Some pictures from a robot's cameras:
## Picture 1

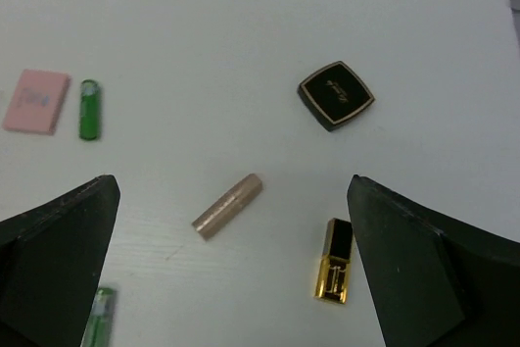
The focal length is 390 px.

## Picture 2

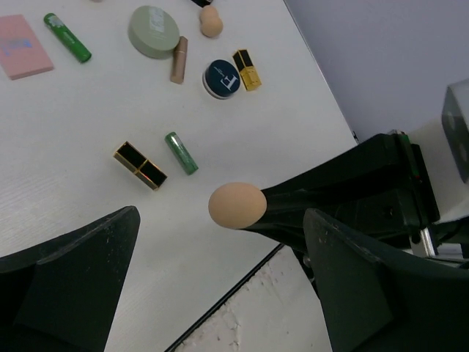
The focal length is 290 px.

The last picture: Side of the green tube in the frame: left.
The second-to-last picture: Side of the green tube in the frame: left.
